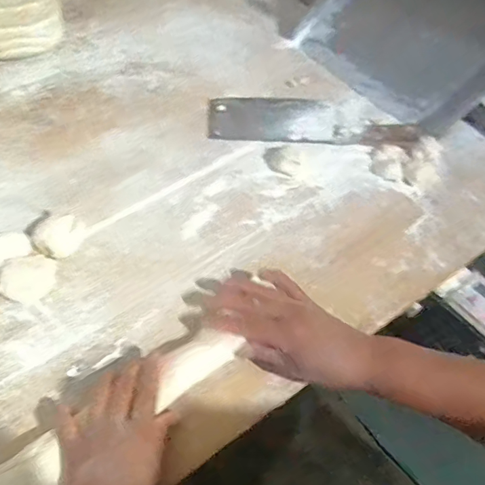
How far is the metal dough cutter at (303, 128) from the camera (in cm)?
61.7
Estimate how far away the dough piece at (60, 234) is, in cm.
49.1
